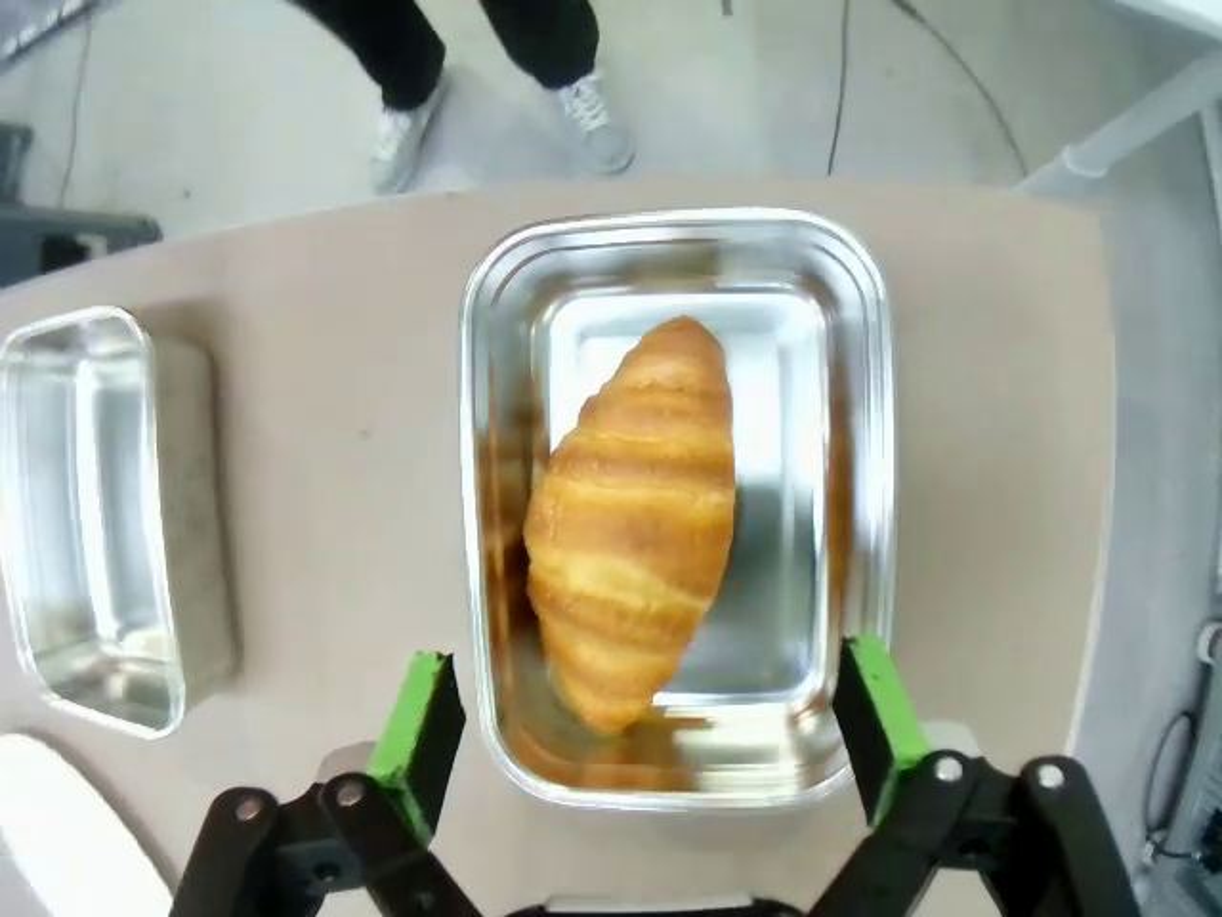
Do you know how wide the bread is? Reply in plain English.
The true width of the bread is 6.7 cm.
What length does the bread have? Reply in plain English.
Tip to tip, the bread measures about 13.1 cm.
Straight-line distance, the bread at (634, 522) to the container at (493, 497)? Reply in plain English.
The vector from the bread to the container has a length of 4.6 cm.
